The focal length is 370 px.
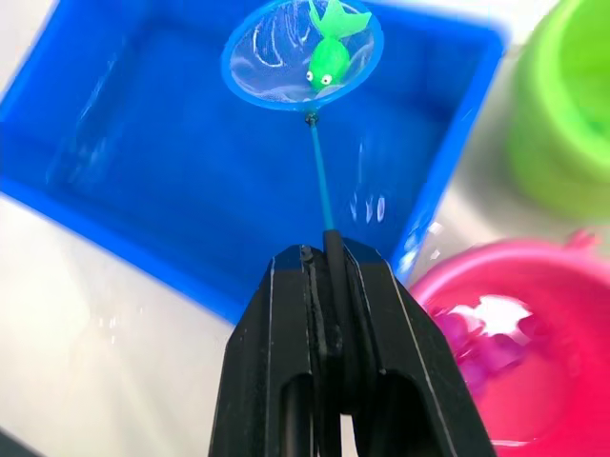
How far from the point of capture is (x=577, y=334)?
0.18 meters

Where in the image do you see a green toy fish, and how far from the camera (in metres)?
(330, 60), 0.175 metres

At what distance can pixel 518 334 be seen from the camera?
0.20 metres

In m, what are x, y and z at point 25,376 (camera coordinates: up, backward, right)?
(-0.114, -0.277, -0.212)

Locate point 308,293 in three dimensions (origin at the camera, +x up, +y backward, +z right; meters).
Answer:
(-0.012, -0.068, 0.000)

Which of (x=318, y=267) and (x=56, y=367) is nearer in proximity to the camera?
(x=318, y=267)

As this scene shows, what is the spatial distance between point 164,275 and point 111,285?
3.74 inches

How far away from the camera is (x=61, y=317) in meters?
0.28

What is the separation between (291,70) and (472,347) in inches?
6.77

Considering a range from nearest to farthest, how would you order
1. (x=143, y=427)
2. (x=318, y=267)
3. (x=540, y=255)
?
1. (x=318, y=267)
2. (x=540, y=255)
3. (x=143, y=427)

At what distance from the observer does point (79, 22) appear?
26.0 cm

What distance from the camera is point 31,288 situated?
0.29m

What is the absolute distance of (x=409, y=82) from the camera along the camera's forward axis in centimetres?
21.8

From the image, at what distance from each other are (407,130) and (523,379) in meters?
0.15

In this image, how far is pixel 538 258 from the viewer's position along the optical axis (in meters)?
0.16

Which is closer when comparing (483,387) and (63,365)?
(483,387)

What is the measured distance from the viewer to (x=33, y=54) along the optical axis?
0.25 meters

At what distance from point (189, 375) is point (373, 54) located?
8.60 inches

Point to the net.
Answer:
(300, 52)
